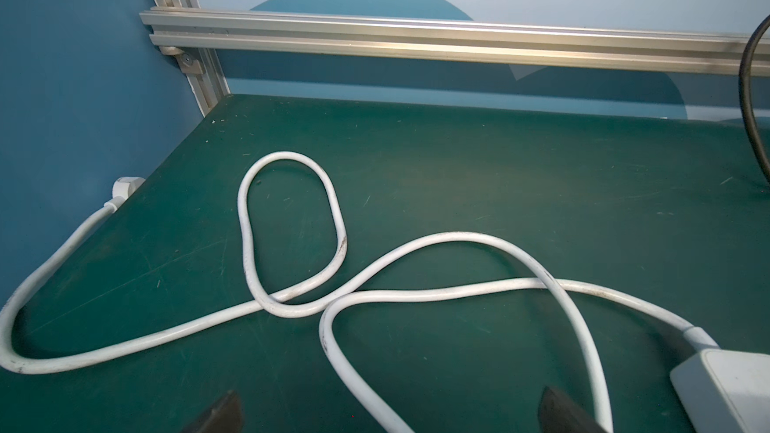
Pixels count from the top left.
(1) How far is the white power strip at (731, 416) in front of your fingers, counting only the gripper's forward direction? Give it in mm.
Solution: around 15 mm
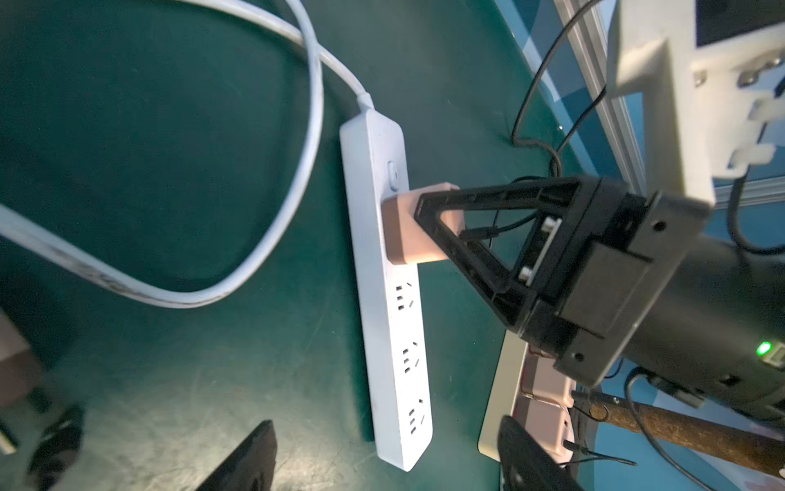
(2) How far is the white power strip at (372, 135) in front of your fingers, counting only the gripper's forward direction? Give it in mm.
Solution: around 125 mm
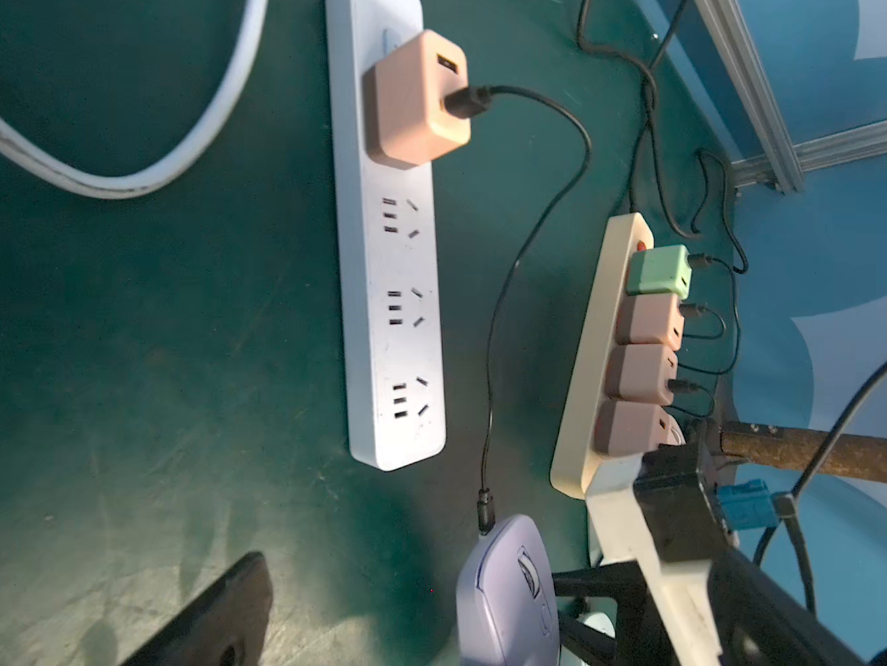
(3) How far is the white power strip at (393, 363) in front of your fingers, counting only the gripper's forward direction? Give it in mm.
Solution: around 113 mm
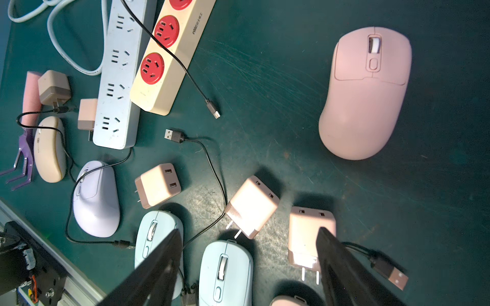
(4) How far is the pink mouse at (371, 62) in front of your fingers, counting only the gripper's forward direction? Give it in mm.
Solution: around 92 mm
